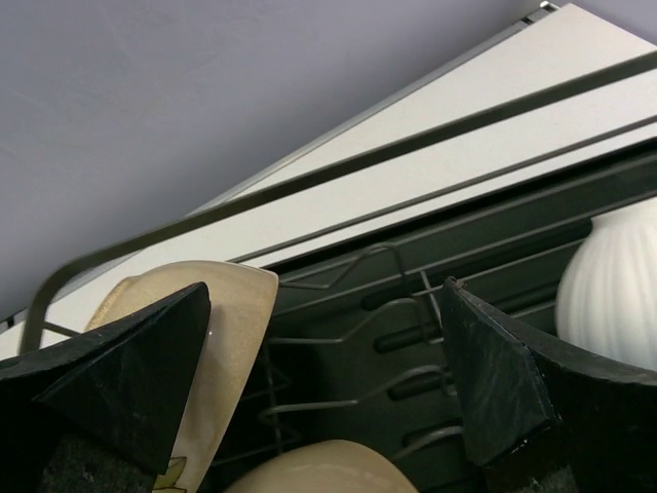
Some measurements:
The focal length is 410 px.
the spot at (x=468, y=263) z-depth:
10.6 inches
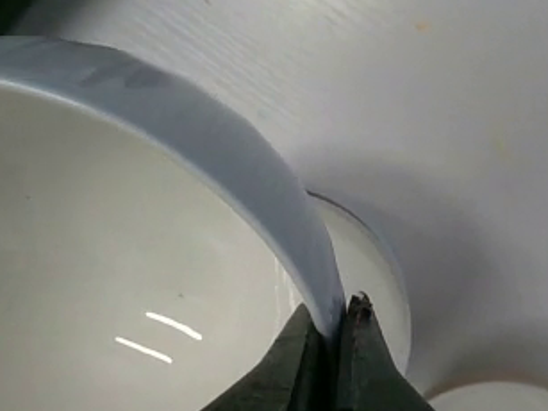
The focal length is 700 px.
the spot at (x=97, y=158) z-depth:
6.1 inches
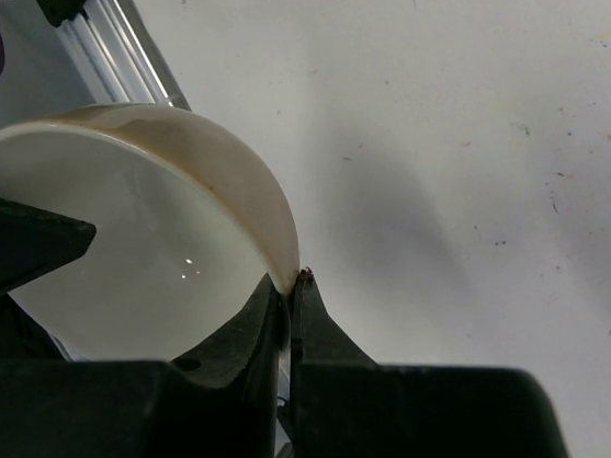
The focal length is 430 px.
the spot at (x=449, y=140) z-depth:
9.6 inches
